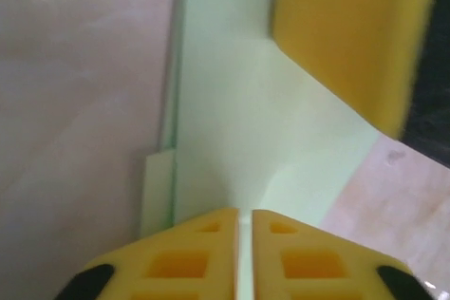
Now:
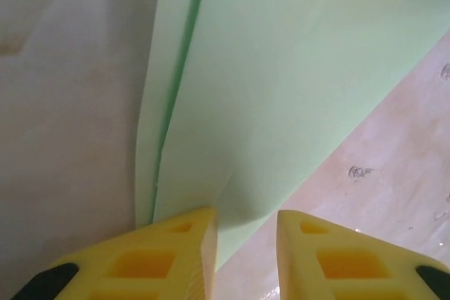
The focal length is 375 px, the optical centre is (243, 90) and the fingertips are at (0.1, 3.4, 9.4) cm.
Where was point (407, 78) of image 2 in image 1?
[357, 171]
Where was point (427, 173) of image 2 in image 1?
[381, 247]
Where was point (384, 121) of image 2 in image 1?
[339, 209]
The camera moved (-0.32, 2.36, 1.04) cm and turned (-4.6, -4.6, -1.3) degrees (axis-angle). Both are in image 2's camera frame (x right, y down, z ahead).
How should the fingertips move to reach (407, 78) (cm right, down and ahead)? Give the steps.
In image 1: (357, 171)
Lens distortion: small
Corrected for the turn = (357, 171) rotated by (4.6, 4.6, 1.3) degrees = (387, 145)
Parallax in y = 145 - 78 = 67 px
Pixels from centre = 145 - 90 = 55 px
Depth = (focal length · move down - pixels from centre · move ahead) / parallax = (375 · 2.36 - 55 · 1.04) / 67 = (885 - 57.2) / 67 = 827.8 / 67 = 12.4 cm
Right of the camera = (x - centre x) · depth / focal length = (407 - 243) · 12.4 / 375 = 5.4 cm
Down from the camera = (y - centre y) · depth / focal length = (78 - 90) · 12.4 / 375 = -0.4 cm
From the fingertips = (right, down, depth) - fingertips = (5.4, -0.4, 12.4) - (0.1, 3.4, 9.4) = (5.3, -3.8, 3.0) cm
Between the fingers? no
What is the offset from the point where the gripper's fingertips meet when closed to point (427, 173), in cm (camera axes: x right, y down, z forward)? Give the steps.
In image 1: (381, 247)
Lens distortion: small
Corrected for the turn = (381, 247) rotated by (4.6, 4.6, 1.3) degrees = (408, 221)
Parallax in y = 221 - 173 = 48 px
Pixels from centre = 221 - 90 = 131 px
Depth = (focal length · move down - pixels from centre · move ahead) / parallax = (375 · 2.36 - 131 · 1.04) / 48 = (885 - 136.24) / 48 = 748.76 / 48 = 15.6 cm
Right of the camera = (x - centre x) · depth / focal length = (427 - 243) · 15.6 / 375 = 7.7 cm
Down from the camera = (y - centre y) · depth / focal length = (173 - 90) · 15.6 / 375 = 3.5 cm
From the fingertips = (right, down, depth) - fingertips = (7.7, 3.5, 15.6) - (0.1, 3.4, 9.4) = (7.6, 0.1, 6.2) cm
Between the fingers? no
